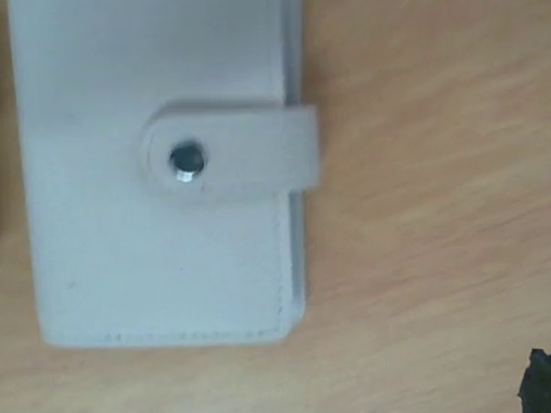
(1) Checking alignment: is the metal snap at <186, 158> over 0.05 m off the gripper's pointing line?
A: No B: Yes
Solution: A: No
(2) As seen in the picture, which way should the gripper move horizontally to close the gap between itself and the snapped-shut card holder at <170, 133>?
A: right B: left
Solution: B: left
